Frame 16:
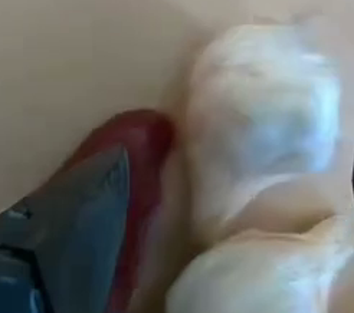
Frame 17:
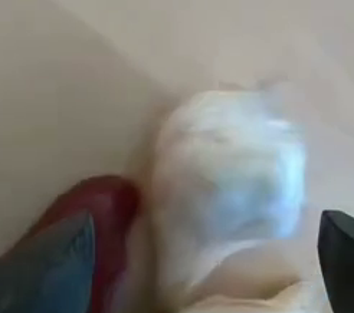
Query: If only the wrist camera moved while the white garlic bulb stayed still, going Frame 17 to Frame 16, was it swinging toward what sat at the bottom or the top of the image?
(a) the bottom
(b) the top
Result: (a)
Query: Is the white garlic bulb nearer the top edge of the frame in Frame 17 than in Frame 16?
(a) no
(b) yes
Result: (a)
